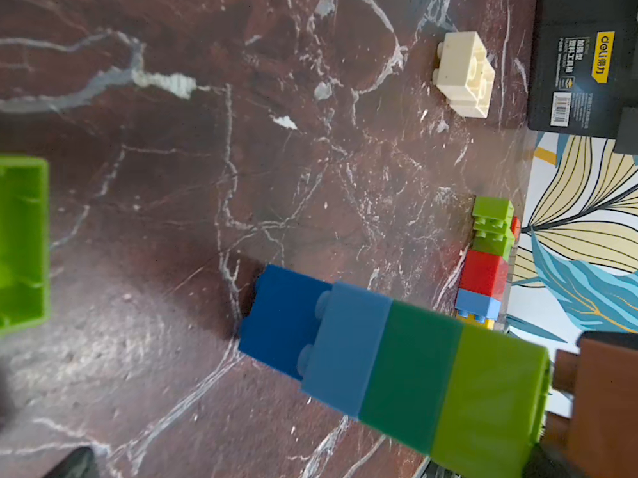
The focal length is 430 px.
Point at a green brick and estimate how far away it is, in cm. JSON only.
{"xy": [421, 338], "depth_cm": 11.0}
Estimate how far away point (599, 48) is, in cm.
47.9
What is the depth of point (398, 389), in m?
0.110
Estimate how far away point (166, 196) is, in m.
0.126
